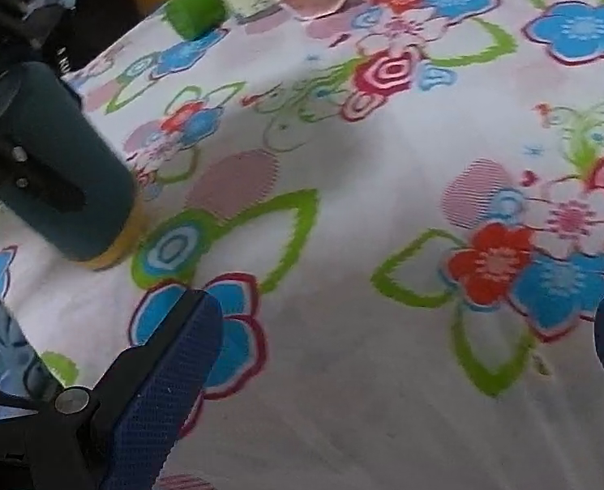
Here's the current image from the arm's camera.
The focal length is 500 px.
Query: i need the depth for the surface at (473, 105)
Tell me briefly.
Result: Roughly 0.24 m from the viewpoint.
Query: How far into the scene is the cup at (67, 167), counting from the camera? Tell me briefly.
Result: I'd estimate 0.22 m.
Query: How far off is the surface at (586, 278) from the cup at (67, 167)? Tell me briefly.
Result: Roughly 0.23 m in a straight line.
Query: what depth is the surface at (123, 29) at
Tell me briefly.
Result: 1.12 m, roughly.
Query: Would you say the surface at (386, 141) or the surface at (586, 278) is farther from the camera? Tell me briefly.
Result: The surface at (386, 141) sits farther back.
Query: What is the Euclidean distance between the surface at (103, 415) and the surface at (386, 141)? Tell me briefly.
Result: They're about 0.21 m apart.
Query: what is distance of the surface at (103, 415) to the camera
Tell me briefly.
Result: Its depth is about 0.08 m.
